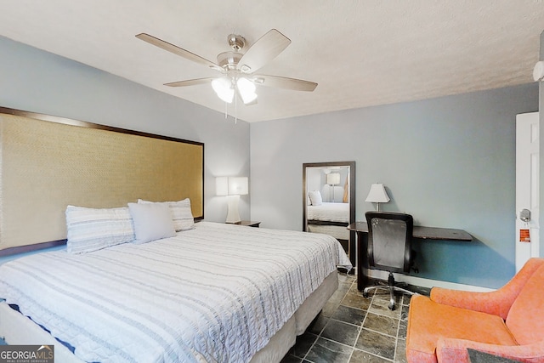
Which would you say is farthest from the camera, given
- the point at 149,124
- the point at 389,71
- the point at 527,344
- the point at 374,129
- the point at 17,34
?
the point at 374,129

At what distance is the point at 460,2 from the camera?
1500 millimetres

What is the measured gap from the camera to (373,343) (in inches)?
80.4

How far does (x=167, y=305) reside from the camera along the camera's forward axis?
107 centimetres

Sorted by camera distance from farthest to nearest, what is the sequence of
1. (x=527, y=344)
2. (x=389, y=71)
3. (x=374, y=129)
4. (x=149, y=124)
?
(x=374, y=129) → (x=149, y=124) → (x=389, y=71) → (x=527, y=344)

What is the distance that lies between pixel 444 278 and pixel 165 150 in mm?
3887

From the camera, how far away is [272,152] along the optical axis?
4.36m

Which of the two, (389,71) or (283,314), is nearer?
(283,314)

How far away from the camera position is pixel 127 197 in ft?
8.53

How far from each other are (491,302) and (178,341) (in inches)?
75.8

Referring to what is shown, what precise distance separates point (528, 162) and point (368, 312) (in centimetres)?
213

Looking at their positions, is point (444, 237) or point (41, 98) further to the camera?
point (444, 237)

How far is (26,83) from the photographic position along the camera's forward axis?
1.98m

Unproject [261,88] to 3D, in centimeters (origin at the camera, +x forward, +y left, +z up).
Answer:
(293, 13, 112)

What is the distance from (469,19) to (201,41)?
1933 millimetres

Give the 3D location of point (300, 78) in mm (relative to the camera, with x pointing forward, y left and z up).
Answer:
(2582, -304, 1098)

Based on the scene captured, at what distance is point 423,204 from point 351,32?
2444 millimetres

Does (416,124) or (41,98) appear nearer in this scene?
(41,98)

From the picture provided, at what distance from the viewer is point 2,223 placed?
1.82 meters

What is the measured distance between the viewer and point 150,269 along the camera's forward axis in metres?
1.56

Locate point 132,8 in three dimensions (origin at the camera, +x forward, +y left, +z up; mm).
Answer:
(1561, 902, 1113)

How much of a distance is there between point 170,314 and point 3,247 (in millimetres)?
1808

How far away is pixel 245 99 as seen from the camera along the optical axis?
202cm
